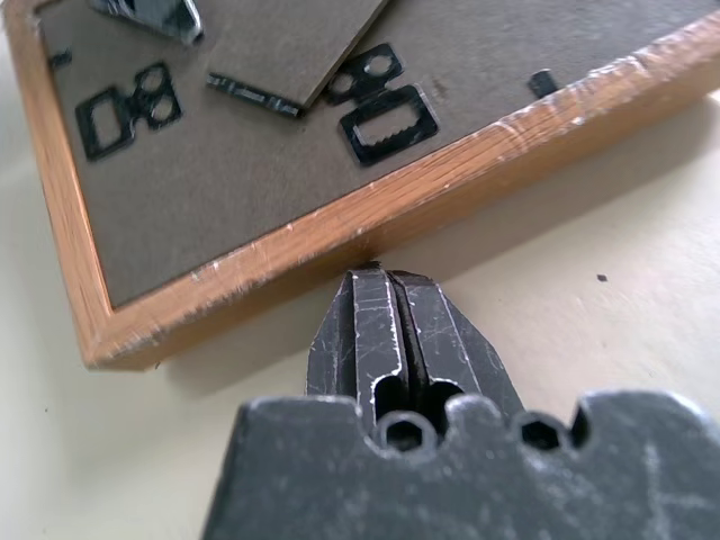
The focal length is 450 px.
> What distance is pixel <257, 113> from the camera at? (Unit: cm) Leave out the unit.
11.0
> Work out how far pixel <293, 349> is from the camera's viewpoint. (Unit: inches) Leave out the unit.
4.6
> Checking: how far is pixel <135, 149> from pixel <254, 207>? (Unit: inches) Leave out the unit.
1.5
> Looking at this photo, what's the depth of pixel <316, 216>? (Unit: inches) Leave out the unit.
3.9
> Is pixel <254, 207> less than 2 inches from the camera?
No.
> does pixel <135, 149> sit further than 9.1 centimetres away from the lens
Yes.
